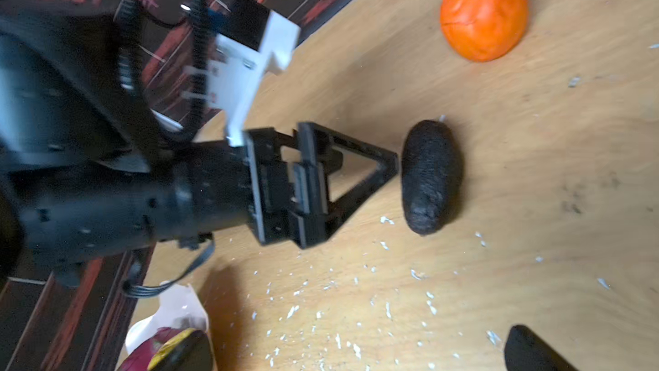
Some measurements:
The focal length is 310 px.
Question: Lateral offset, tool tip to the boards at 336,326 in centimeters?
Answer: left by 1.9 centimeters

Question: please estimate depth for the boards at 336,326
(Unit: centimeters)
Answer: about 29.8 centimeters

